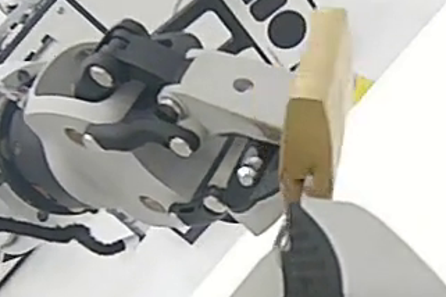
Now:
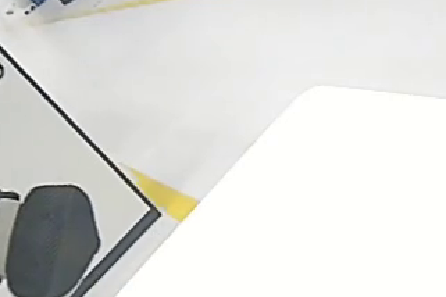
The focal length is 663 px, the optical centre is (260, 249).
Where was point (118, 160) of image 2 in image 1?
hidden
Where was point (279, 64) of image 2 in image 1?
out of view
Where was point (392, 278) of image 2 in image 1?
out of view
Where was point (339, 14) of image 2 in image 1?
out of view
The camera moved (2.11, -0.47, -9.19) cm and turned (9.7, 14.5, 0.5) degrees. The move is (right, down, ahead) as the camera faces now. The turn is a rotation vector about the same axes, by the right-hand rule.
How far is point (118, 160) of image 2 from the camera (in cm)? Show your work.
Same point in image 1: hidden, so can't triangulate
Depth by eye ≈ 346.8 cm
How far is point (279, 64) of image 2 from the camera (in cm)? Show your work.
Same point in image 1: out of view, so can't triangulate
Depth by eye ≈ 308.5 cm
